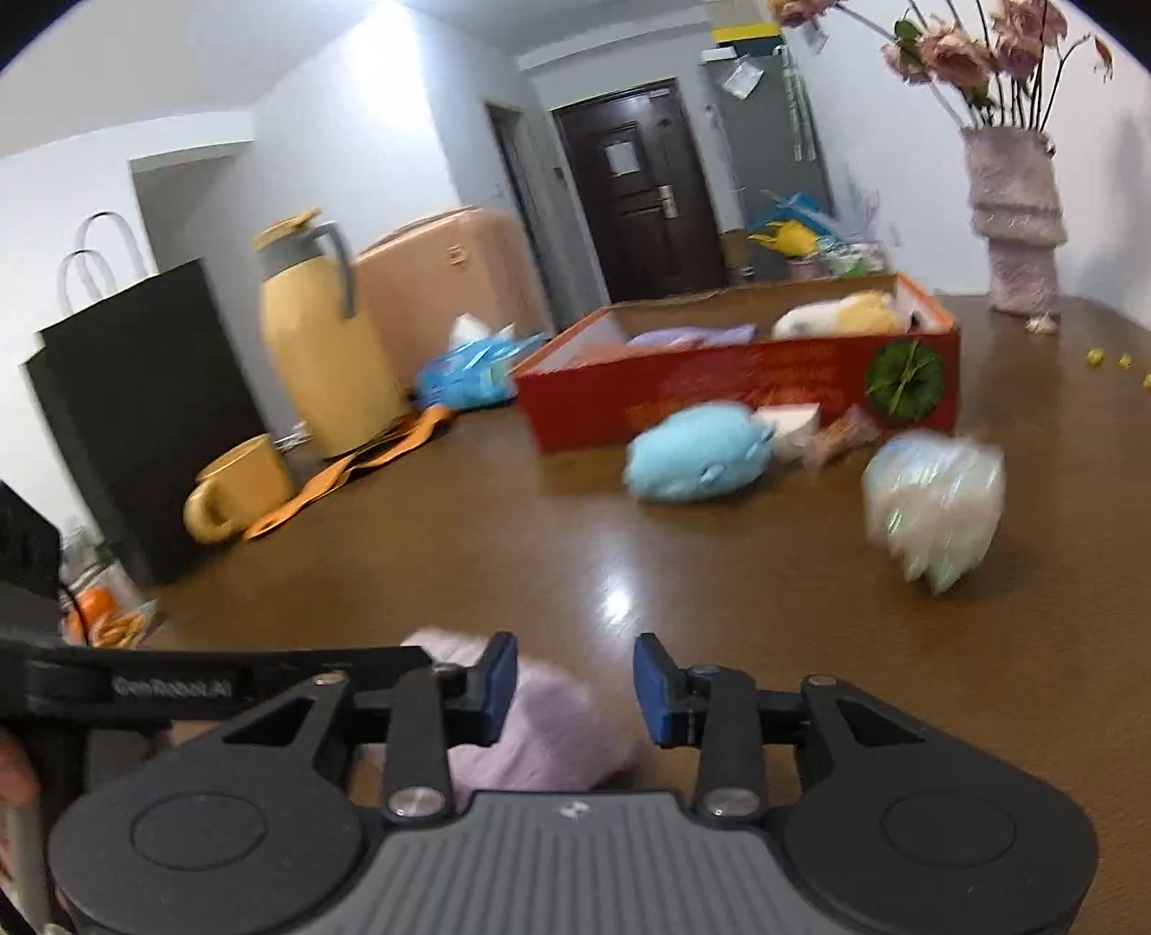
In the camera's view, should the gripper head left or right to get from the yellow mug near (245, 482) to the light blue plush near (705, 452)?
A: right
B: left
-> A
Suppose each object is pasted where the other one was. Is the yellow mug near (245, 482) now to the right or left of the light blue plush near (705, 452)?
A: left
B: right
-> B
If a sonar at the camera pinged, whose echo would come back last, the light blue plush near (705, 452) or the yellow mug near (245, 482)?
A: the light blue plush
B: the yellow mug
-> B
